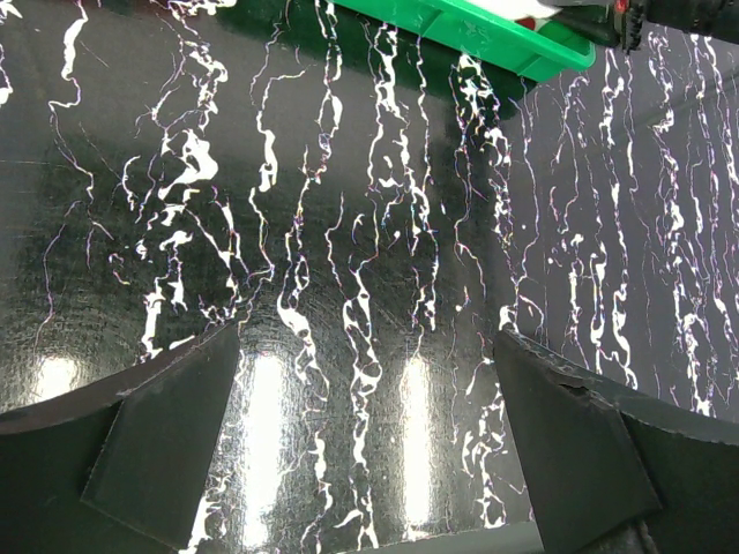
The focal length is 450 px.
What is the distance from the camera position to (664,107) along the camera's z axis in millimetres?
632

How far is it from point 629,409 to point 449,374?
1.084 feet

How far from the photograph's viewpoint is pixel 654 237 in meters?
0.573

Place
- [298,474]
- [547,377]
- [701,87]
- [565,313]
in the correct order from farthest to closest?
1. [701,87]
2. [565,313]
3. [298,474]
4. [547,377]

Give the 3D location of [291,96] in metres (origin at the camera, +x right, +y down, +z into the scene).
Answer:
(-0.067, -0.156, 0.378)

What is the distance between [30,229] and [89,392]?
259 mm

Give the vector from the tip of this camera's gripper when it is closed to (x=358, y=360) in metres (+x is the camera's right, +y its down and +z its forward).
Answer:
(-0.008, 0.046, 0.219)

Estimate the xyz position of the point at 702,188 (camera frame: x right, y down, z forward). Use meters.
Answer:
(0.479, -0.134, 0.643)

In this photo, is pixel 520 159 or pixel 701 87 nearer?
pixel 520 159

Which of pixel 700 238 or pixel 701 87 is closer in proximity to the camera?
pixel 700 238

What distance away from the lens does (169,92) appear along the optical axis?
33.4 cm

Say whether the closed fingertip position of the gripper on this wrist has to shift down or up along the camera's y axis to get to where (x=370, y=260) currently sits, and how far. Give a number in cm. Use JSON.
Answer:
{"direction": "up", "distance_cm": 3.7}

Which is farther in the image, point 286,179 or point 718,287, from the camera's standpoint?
point 718,287

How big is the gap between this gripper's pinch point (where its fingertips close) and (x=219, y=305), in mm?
208

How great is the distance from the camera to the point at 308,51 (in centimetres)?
39.2

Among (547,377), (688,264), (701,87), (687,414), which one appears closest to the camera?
(687,414)

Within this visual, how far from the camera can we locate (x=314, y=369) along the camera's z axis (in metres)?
0.351

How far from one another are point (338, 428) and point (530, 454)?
0.254 meters

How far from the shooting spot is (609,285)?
51.9cm

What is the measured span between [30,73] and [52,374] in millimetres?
199

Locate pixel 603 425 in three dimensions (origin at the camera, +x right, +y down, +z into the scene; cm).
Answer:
(4.2, 2.6, 8.0)

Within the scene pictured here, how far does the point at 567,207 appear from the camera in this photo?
0.508 m

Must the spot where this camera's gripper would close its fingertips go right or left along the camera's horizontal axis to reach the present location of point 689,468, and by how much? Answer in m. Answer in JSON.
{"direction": "right", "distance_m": 0.044}

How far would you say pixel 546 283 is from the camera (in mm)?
475

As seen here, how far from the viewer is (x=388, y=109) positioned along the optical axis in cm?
41.9

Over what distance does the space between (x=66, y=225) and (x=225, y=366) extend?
227mm

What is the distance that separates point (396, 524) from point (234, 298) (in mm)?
223
